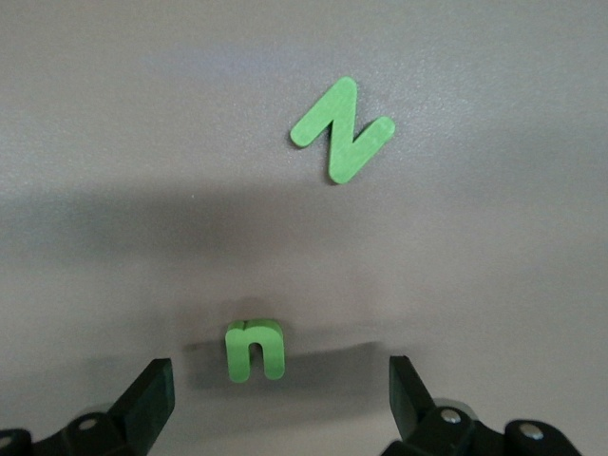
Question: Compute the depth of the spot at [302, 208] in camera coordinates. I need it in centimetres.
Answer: approx. 14.8 cm

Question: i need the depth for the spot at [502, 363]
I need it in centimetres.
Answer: approx. 16.5 cm

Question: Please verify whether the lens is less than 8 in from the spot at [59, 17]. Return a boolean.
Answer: true

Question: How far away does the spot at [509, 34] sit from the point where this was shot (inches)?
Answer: approx. 5.6 in

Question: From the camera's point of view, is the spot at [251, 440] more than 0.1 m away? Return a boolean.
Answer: true

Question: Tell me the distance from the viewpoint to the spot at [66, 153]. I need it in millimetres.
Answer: approx. 139 mm

